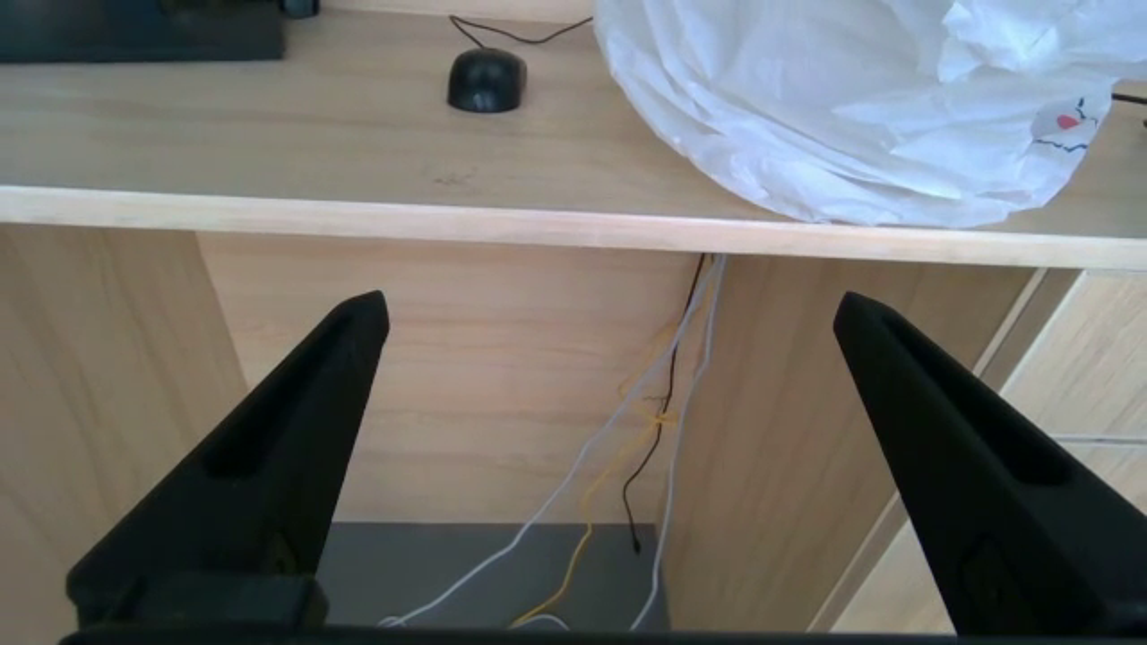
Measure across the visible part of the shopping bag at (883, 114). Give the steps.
Actual span ≈ 21.6 cm
Edge pixels: (640, 114), (1104, 114)
Span in pixels = 1104 - 640 = 464 px
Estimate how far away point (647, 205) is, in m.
0.285
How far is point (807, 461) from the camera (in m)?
0.554
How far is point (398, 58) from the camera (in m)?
0.487
